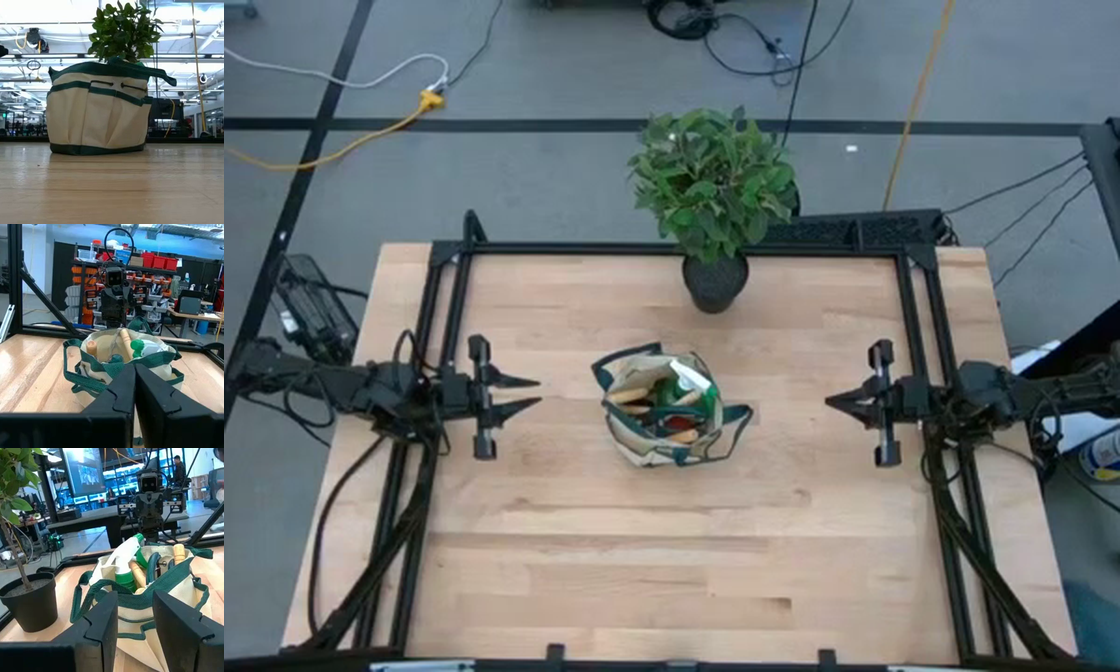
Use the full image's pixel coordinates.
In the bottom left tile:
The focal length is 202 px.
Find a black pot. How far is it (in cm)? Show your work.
Location: (32, 597)
Opposite edges: (11, 610), (55, 595)
Apparent size = √((55 - 11)² + (610 - 595)²) = 46 px
True size ≈ 9.4 cm
Distance = focal length · true size / apparent size = 202 · 9.4 / 46 = 41.3 cm
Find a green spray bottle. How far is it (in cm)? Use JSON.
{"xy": [127, 569], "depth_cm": 34.2}
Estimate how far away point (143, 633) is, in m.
0.225
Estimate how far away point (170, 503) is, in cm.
56.2
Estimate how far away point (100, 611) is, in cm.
7.9
